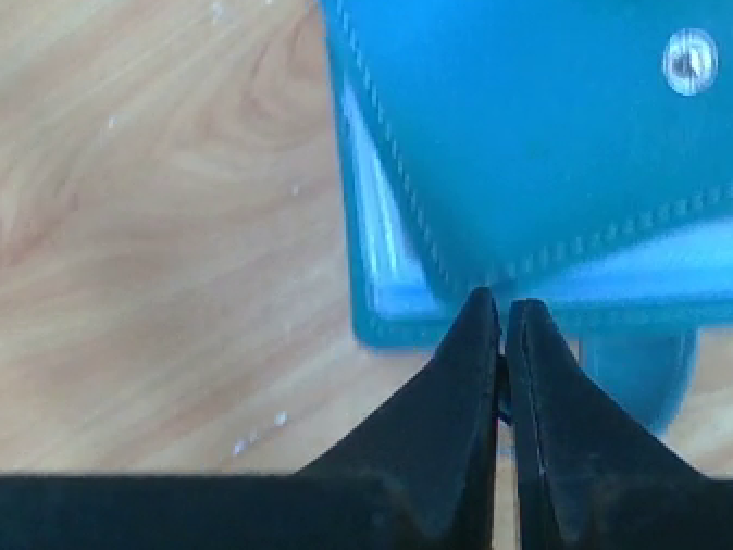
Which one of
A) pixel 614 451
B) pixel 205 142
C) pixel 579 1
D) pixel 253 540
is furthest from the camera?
pixel 205 142

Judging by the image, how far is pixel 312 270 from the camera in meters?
0.18

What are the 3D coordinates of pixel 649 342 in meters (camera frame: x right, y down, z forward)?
(0.050, 0.012, 0.163)

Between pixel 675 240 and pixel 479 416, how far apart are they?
0.07 m

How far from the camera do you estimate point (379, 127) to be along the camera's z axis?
0.15 m

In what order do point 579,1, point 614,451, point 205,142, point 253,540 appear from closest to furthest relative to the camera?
point 253,540 → point 614,451 → point 579,1 → point 205,142

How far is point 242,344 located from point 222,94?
1.82 inches

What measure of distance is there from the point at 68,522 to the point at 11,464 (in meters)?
0.17

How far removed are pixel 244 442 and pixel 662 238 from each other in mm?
87

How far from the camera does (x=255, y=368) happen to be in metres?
0.18

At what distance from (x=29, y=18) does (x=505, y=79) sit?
0.09m

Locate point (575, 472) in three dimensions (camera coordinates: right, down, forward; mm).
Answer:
(18, 17, 82)

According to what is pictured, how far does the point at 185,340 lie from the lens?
18.3 centimetres

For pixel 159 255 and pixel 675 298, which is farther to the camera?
pixel 159 255

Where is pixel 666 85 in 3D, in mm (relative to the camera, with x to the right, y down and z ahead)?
(47, -29, 139)

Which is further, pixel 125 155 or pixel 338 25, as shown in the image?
pixel 125 155

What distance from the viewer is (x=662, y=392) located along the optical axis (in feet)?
0.54

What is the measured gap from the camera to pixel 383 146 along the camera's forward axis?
0.496 ft

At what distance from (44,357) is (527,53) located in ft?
0.35

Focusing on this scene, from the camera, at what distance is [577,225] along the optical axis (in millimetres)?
147

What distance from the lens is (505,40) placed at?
14.2cm

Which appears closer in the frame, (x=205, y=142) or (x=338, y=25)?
(x=338, y=25)

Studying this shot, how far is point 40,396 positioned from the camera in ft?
0.62
